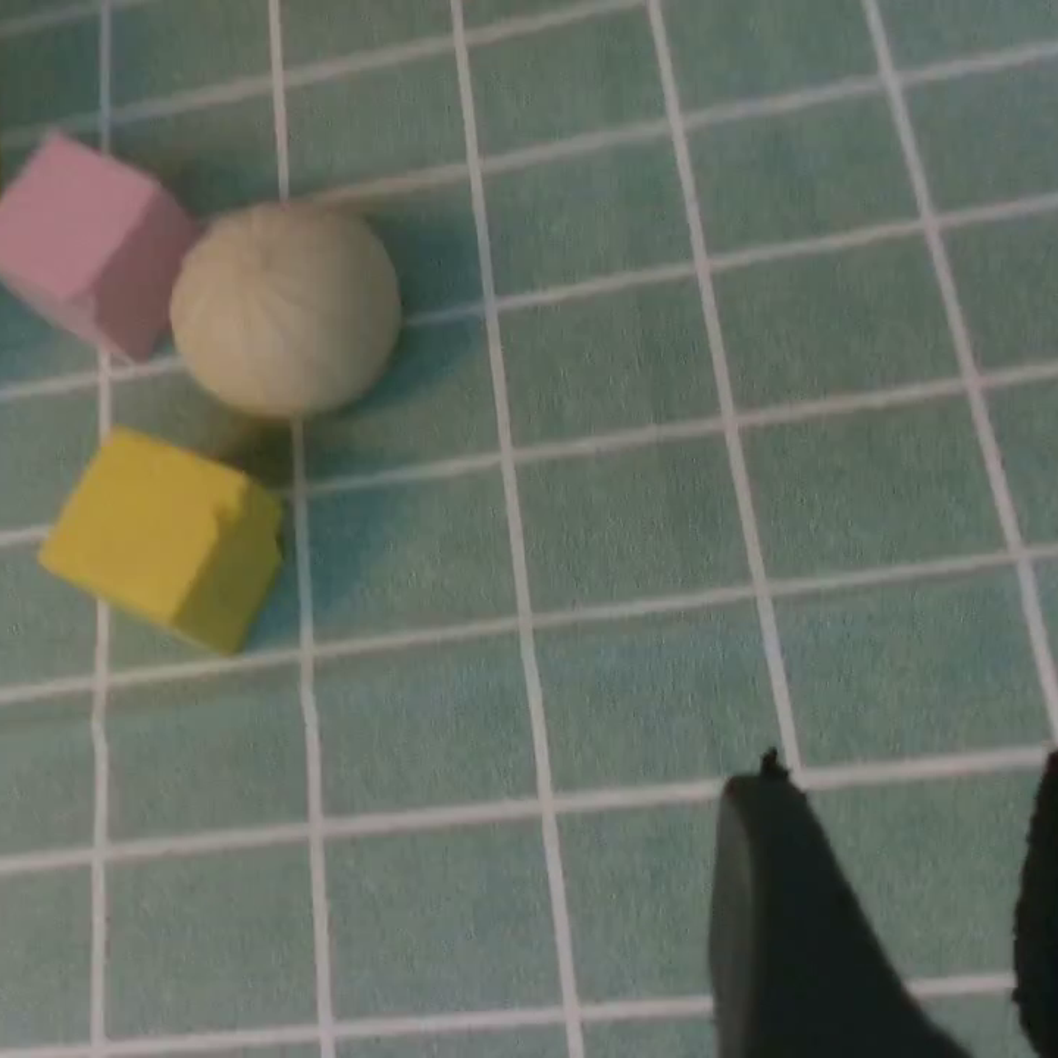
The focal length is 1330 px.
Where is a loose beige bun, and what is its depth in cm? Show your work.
Location: (287, 309)
Edge pixels: (173, 332), (398, 287)
Span in pixels = sqrt((398 - 173)^2 + (332 - 287)^2) = 229 px
Physical span ≈ 5.1 cm
Distance = focal length * physical span / span in pixels = 1330 * 5.1 / 229 = 29.6 cm
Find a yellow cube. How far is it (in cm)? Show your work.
Location: (166, 537)
Edge pixels: (74, 490), (272, 582)
Span in pixels = sqrt((272 - 74)^2 + (582 - 490)^2) = 218 px
Physical span ≈ 4.7 cm
Distance = focal length * physical span / span in pixels = 1330 * 4.7 / 218 = 28.7 cm
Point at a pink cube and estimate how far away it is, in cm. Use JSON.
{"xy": [81, 241], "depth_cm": 30.5}
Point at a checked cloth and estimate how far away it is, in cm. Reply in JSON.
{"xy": [889, 441], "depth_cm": 27.7}
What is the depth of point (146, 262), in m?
0.312
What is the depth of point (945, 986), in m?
0.241
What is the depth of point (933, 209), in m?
0.293
